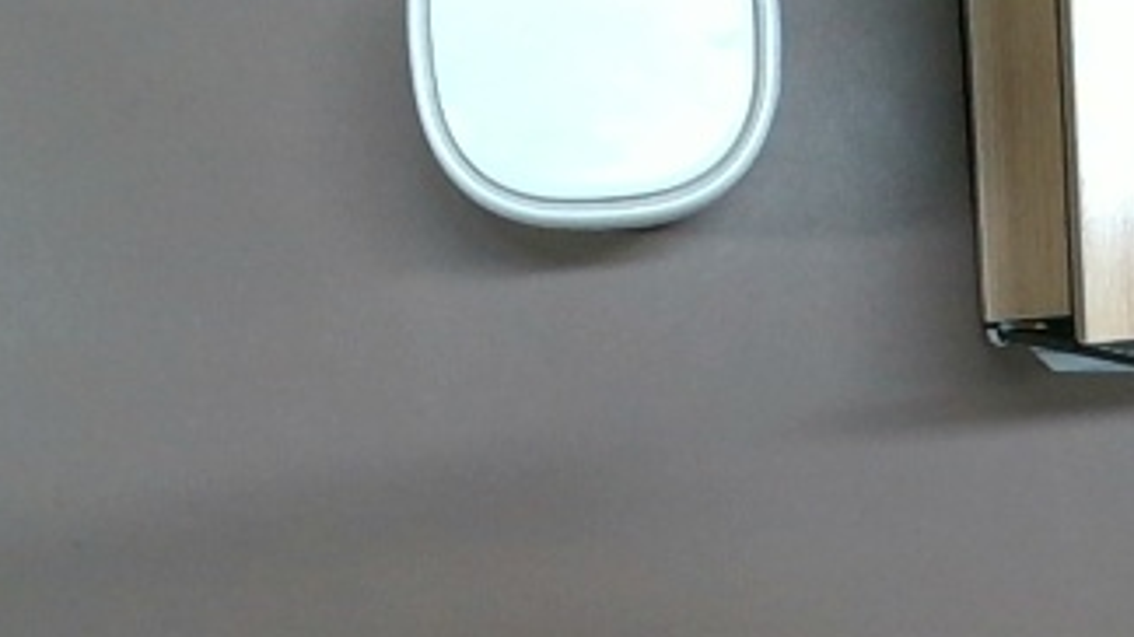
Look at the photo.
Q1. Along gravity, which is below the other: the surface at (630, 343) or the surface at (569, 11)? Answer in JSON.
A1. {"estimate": "surface at (630, 343)"}

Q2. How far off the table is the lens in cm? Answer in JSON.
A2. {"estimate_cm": 63.6}

